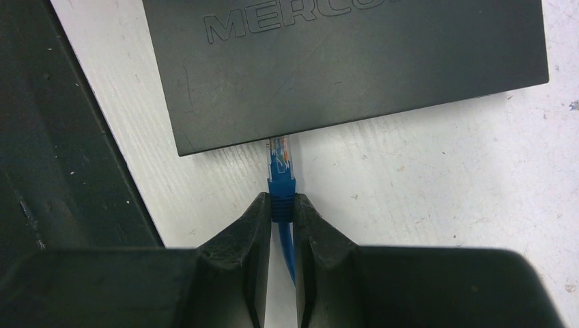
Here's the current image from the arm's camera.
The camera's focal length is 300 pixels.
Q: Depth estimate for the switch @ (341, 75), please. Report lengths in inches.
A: 4.8 in
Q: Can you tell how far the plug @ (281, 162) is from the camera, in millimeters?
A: 140 mm
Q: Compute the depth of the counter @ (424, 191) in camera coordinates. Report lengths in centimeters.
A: 15.2 cm
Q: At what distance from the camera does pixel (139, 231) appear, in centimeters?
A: 16.4 cm
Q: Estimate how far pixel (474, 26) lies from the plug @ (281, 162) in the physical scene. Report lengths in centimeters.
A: 9.7 cm
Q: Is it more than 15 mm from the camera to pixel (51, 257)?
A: Yes
